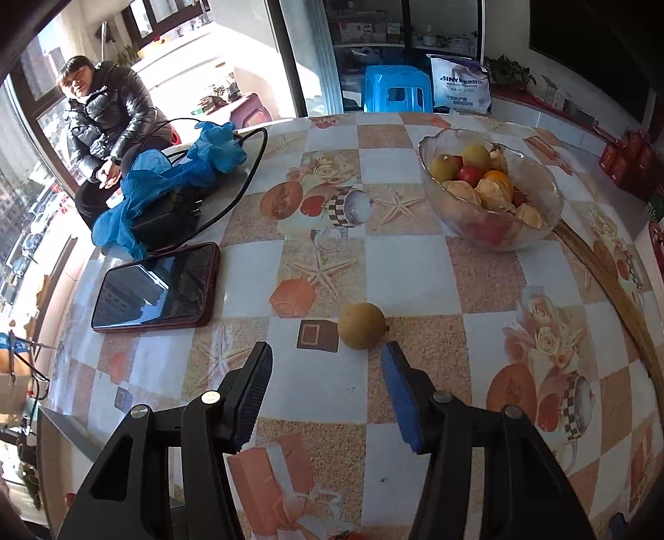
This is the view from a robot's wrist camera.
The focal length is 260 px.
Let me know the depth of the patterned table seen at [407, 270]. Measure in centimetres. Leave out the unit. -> 16.8
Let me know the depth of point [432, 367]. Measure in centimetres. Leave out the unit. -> 13.3
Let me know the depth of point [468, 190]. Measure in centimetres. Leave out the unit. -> 14.0
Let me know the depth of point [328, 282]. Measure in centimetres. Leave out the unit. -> 17.2
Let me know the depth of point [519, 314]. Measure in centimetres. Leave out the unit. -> 13.8
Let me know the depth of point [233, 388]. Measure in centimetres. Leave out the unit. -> 7.7
